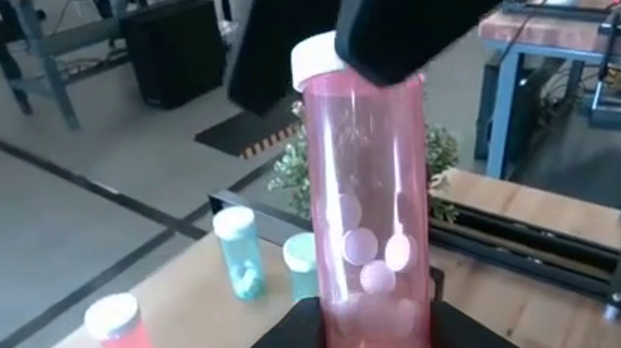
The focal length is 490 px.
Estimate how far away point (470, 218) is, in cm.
60.7
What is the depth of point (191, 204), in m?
2.241
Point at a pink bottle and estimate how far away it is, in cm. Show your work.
Location: (362, 116)
Opposite edges: (312, 206), (425, 192)
Size in the image = sqrt((425 - 312)**2 + (206 - 192)**2) = 114 px
True size ~ 2.3 cm
Distance = focal length * true size / size in the image = 490 * 2.3 / 114 = 9.9 cm
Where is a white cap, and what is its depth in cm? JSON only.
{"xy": [315, 60], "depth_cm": 9.4}
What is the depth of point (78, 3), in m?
3.209
